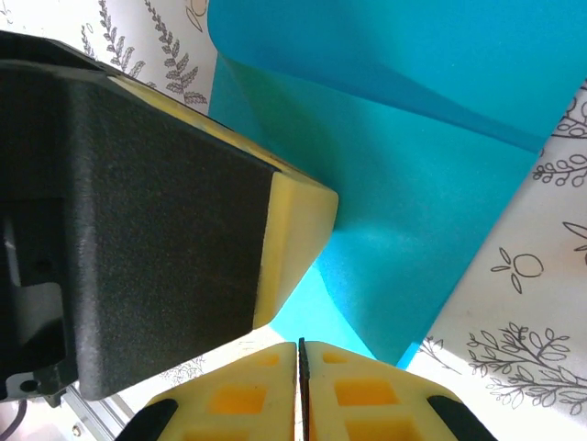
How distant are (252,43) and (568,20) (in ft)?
0.25

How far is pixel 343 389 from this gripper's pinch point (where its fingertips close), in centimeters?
2.5

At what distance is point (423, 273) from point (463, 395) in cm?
3.7

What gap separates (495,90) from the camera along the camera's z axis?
0.245ft

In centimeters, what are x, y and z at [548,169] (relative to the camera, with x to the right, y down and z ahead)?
(5.3, -1.1, 7.4)

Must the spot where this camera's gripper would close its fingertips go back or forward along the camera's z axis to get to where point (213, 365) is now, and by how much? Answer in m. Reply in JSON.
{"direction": "forward", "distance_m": 0.071}

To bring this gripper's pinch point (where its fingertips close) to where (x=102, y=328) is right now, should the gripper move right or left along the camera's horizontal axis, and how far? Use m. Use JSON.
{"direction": "left", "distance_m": 0.035}

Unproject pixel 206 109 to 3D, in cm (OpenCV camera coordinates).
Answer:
(-3.1, -3.8, 12.4)

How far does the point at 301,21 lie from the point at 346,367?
0.09 meters

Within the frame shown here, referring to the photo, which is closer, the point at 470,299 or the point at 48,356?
the point at 48,356

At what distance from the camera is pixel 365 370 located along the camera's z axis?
0.07 metres

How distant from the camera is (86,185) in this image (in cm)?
5.2

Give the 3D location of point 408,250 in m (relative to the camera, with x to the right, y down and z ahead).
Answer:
(0.030, 0.008, 0.095)

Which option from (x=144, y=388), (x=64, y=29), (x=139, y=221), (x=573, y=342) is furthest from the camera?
(x=144, y=388)

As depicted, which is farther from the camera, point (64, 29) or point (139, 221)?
point (64, 29)

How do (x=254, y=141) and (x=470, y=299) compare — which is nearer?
(x=470, y=299)

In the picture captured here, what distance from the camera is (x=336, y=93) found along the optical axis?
9.5 cm

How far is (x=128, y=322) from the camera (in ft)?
0.21

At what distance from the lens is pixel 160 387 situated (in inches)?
7.93

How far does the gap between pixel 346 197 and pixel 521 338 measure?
0.182 ft

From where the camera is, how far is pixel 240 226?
0.214ft

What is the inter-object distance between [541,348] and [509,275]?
0.063 ft

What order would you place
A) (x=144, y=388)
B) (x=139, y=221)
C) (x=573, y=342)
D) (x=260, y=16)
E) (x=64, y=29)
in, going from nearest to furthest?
(x=139, y=221)
(x=573, y=342)
(x=260, y=16)
(x=64, y=29)
(x=144, y=388)

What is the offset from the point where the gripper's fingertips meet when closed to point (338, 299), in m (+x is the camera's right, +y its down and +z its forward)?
(0.012, -0.011, 0.020)

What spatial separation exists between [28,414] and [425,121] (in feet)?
1.66

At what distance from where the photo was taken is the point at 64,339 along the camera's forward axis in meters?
0.07

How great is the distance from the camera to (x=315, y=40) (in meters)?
0.09
